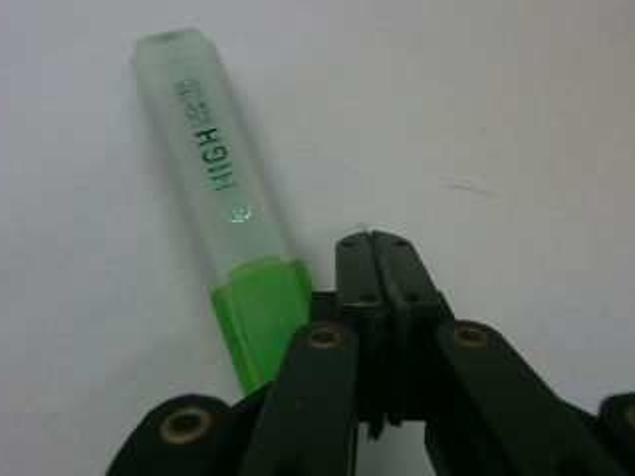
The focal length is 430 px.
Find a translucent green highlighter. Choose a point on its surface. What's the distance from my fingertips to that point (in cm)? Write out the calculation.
Where the fingertips would meet: pixel (372, 266), depth ≈ 11.4 cm
Translucent green highlighter: pixel (213, 189), depth ≈ 11.5 cm
Forward = object depth − fingertip depth = 11.5 − 11.4 = 0.1 cm
Right of the fingertips ≈ -4.2 cm
Down from the fingertips ≈ -2.1 cm
Total distance = √(forward² + right² + down²) = √(0.1² + (-4.2)² + (-2.1)²) = 4.7 cm
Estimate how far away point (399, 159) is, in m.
0.13
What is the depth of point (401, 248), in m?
0.09
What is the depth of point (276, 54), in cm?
14.5
